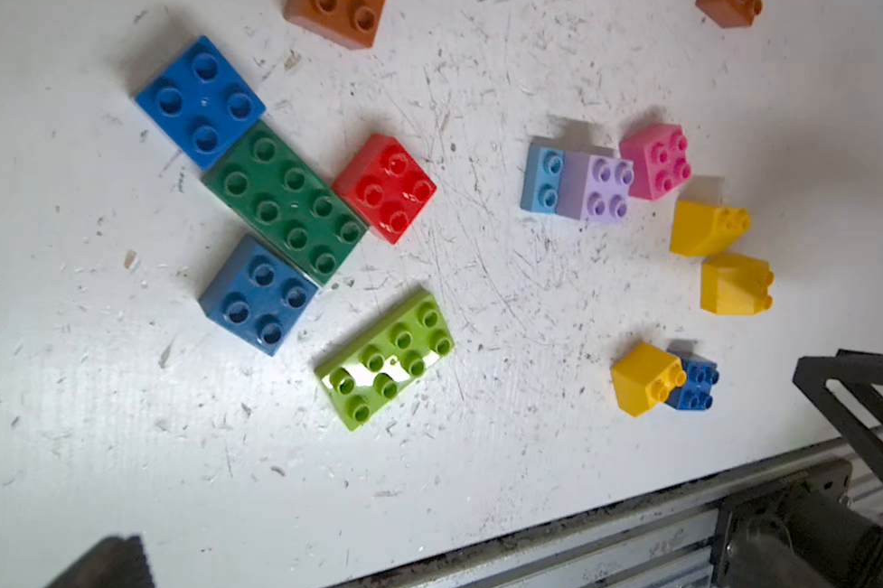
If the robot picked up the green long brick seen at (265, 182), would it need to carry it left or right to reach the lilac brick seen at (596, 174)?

right

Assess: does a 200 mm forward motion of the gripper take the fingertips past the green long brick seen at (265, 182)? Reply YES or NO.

YES

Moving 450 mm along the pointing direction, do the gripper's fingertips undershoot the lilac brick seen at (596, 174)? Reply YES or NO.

NO

